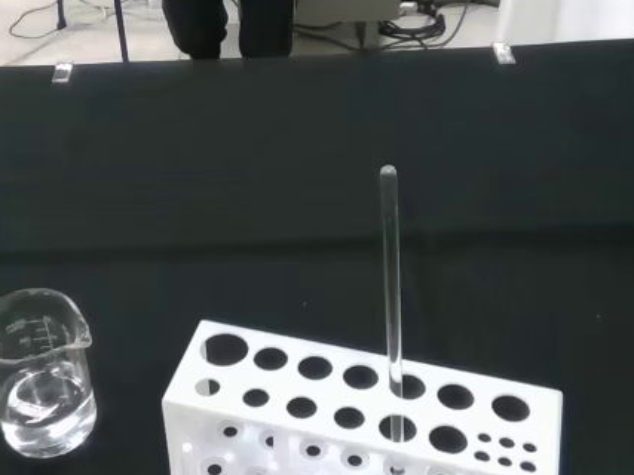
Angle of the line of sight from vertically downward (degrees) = 50°
